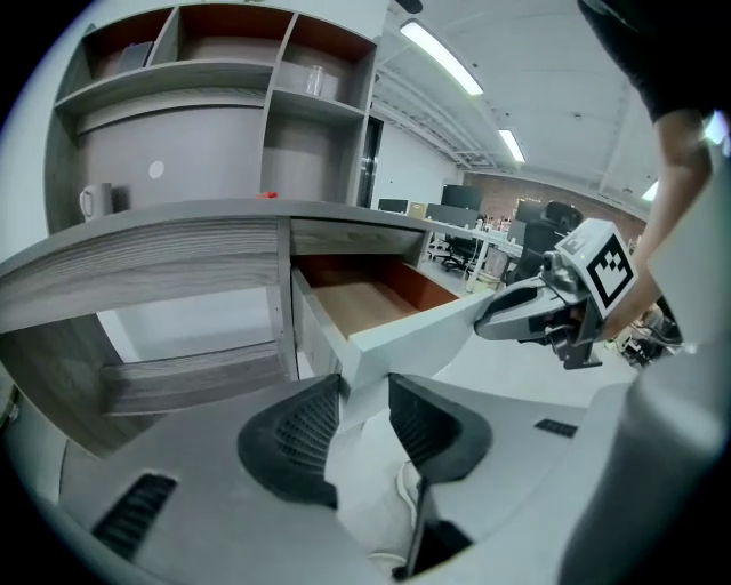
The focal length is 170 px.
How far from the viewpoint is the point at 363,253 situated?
9.47 inches

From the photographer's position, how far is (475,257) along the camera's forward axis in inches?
96.78

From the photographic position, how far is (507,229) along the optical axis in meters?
1.665

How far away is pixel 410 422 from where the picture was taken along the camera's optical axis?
84mm

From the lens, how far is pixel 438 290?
0.728ft

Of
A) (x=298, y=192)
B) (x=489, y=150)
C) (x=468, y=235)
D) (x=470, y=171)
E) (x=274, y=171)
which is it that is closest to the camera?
(x=468, y=235)

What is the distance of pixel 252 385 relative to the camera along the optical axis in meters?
0.386

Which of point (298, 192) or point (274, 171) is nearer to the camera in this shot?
point (274, 171)

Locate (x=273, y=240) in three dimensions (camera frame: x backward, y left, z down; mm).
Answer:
(-147, 85, -48)

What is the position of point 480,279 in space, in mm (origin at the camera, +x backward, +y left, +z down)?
(-2012, -1512, -159)

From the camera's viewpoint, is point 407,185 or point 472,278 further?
point 407,185

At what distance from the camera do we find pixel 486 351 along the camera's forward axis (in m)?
1.087

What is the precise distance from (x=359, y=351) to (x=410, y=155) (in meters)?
4.568

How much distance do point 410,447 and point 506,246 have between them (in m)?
2.250

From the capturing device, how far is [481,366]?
3.131 feet

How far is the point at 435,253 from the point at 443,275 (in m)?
1.200

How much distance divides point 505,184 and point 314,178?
5.553 m
